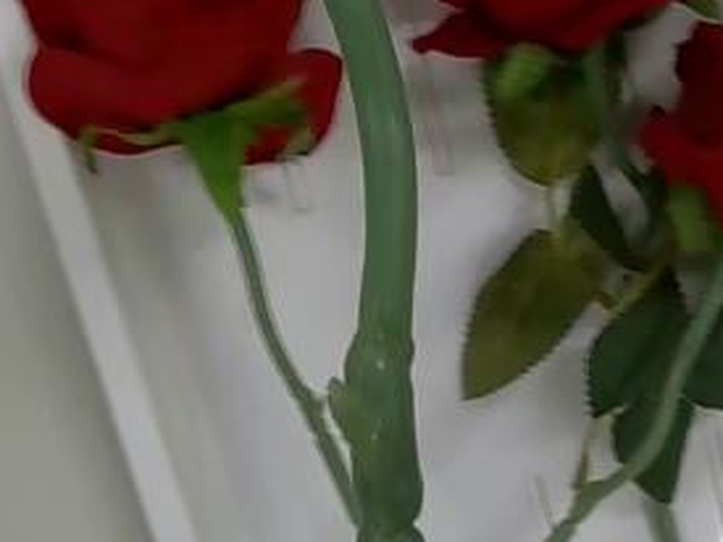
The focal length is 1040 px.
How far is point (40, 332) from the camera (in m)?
0.346
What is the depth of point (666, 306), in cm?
28.8
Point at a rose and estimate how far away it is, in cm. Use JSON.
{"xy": [148, 1], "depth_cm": 25.3}
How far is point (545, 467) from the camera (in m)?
0.336
